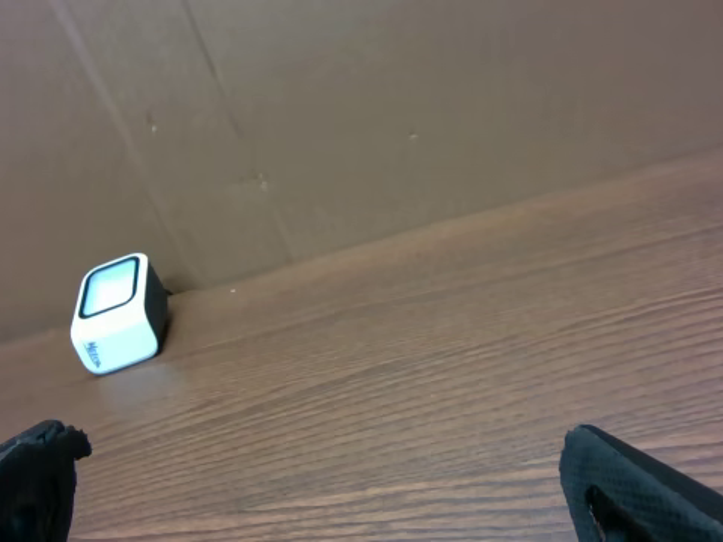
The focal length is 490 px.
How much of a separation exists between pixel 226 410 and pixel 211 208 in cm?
30.6

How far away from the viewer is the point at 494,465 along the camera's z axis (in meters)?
0.296

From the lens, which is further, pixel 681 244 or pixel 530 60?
pixel 530 60

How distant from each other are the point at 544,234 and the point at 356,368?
0.255 metres

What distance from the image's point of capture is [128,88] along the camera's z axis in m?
0.558

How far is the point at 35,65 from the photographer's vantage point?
1.796 feet

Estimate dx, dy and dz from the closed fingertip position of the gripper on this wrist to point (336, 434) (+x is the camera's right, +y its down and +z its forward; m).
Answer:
(-0.012, 0.085, 0.261)

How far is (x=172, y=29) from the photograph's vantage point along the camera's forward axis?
0.526m

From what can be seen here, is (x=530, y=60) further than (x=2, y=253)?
No

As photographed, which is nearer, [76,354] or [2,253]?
[76,354]

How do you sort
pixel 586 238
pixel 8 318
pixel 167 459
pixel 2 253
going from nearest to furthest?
pixel 167 459
pixel 586 238
pixel 2 253
pixel 8 318

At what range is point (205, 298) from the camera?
642 mm

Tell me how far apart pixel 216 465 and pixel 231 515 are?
0.170 feet

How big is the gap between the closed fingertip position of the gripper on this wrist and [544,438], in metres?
0.248

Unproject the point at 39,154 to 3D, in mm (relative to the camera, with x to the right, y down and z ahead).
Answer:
(-415, -151, 601)

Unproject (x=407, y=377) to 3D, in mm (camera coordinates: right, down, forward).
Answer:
(36, 84, 389)

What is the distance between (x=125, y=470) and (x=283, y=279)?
0.976ft

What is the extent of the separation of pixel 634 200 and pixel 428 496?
1.314 feet

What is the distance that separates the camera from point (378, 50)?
21.09 inches

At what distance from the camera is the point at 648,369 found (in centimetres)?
32.6

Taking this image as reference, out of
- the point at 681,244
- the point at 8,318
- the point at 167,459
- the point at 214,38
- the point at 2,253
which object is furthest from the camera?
the point at 8,318

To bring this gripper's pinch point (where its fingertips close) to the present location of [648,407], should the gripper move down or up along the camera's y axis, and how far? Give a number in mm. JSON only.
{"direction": "down", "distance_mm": 47}

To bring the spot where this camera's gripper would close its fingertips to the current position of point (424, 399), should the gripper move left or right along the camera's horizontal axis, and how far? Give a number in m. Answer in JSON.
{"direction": "right", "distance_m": 0.052}

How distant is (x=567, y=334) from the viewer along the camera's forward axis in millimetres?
378

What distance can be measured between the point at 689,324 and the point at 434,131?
0.334 m

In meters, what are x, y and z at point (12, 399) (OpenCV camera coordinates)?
(-0.418, 0.155, 0.556)

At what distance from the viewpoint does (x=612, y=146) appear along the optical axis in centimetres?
58.2
